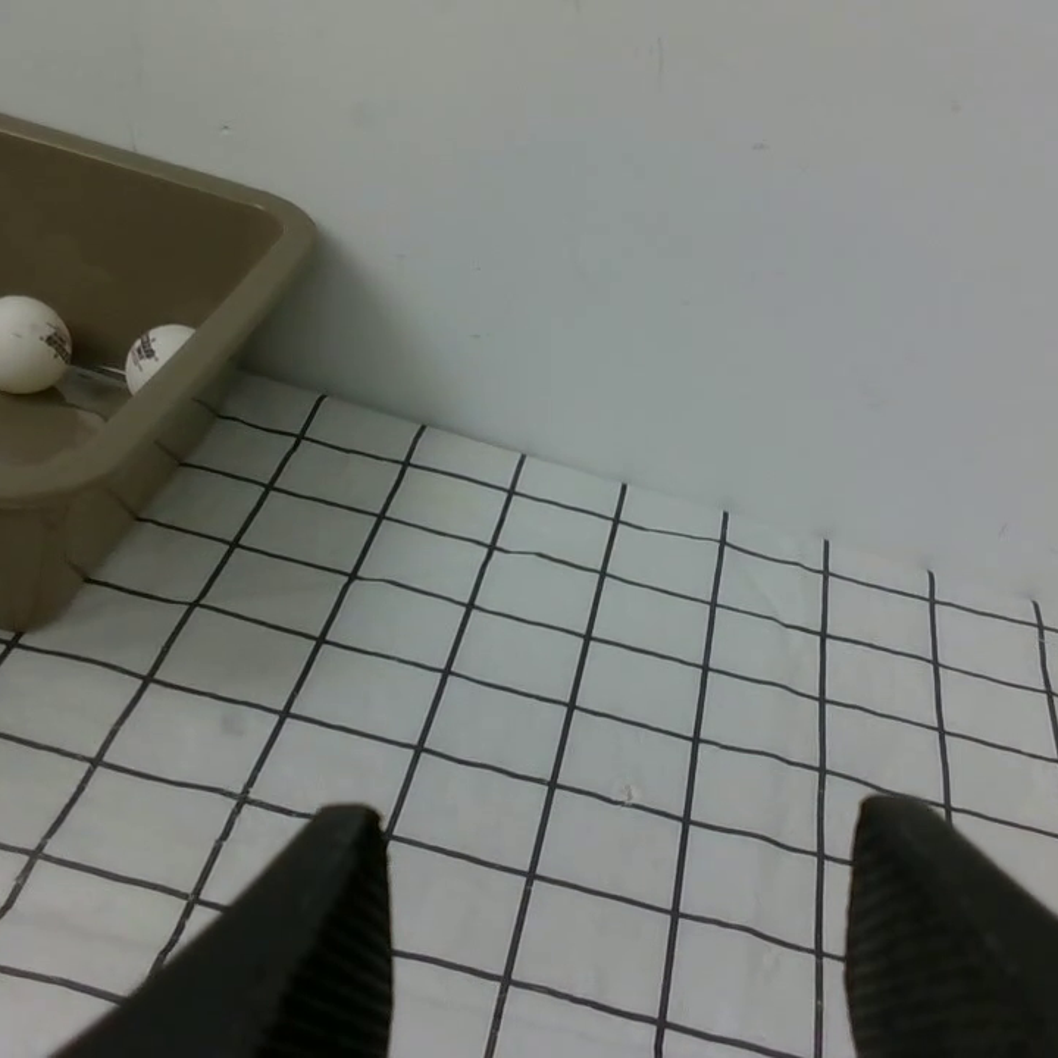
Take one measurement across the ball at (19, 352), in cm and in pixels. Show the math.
Physical span ≈ 3.9 cm
Endpoints: (19, 296), (19, 393)
Span in the image = 393 − 296 = 97 px
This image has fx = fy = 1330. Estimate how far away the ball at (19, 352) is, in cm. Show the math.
Distance from the camera = focal length × physical span / span in the image = 1330 × 3.9 / 97 = 53.5 cm
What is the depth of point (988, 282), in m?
0.52
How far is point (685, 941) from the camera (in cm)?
42.0
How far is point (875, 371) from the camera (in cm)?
55.1
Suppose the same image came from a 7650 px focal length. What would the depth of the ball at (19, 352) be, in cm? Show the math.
Distance from the camera = focal length × physical span / span in the image = 7650 × 3.9 / 97 = 307.6 cm
